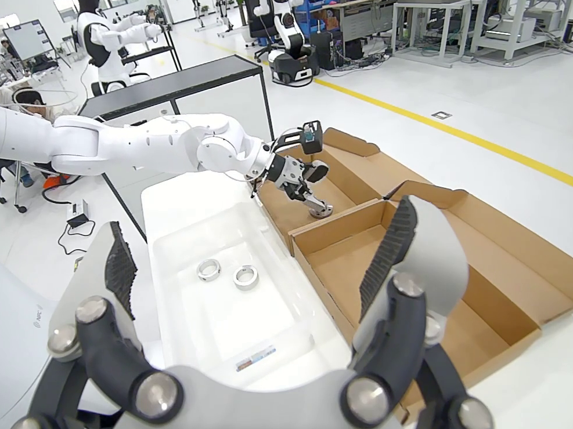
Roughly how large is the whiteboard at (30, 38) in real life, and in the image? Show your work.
Real size: about 51.9 cm
Edge pixels: (12, 45), (46, 33)
Size in pixels = sqrt((46 - 12)^2 + (45 - 33)^2) = 36 px
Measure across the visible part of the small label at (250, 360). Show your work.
Real size: about 6.8 cm
Edge pixels: (236, 368), (275, 347)
Size in pixels = sqrt((275 - 236)^2 + (368 - 347)^2) = 44 px
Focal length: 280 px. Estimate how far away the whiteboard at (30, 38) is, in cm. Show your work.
Depth = focal length * real size / size in pixels = 280 * 51.9 / 36 = 403.7 cm
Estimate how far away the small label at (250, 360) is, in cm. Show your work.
Depth = focal length * real size / size in pixels = 280 * 6.8 / 44 = 43.3 cm
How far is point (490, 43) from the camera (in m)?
3.189
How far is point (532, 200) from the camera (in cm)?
152.3
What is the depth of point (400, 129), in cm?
238.5
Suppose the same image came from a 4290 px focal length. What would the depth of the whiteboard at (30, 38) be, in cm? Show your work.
Depth = focal length * real size / size in pixels = 4290 * 51.9 / 36 = 6184.8 cm
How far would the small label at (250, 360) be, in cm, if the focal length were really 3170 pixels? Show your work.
Depth = focal length * real size / size in pixels = 3170 * 6.8 / 44 = 489.9 cm
